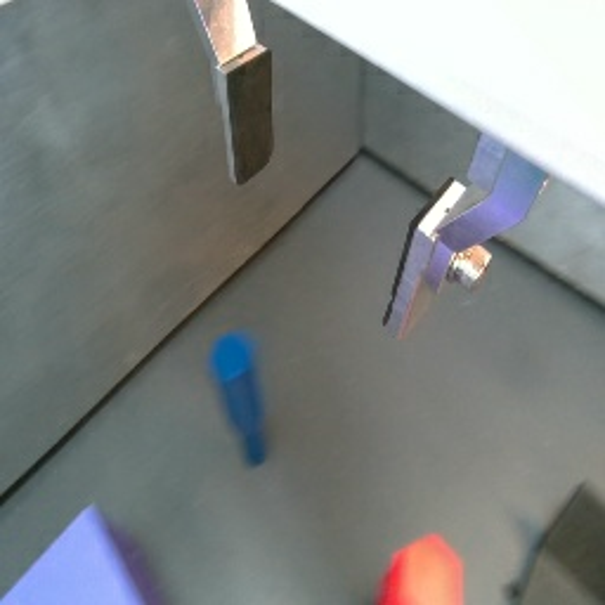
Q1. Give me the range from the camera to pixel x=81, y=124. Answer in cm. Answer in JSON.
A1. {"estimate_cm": 27.3}

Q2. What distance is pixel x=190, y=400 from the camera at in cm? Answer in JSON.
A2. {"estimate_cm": 28.8}

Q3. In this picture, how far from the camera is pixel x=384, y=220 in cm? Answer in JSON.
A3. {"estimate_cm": 37.4}

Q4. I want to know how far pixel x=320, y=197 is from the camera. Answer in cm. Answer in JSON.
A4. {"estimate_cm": 39.4}

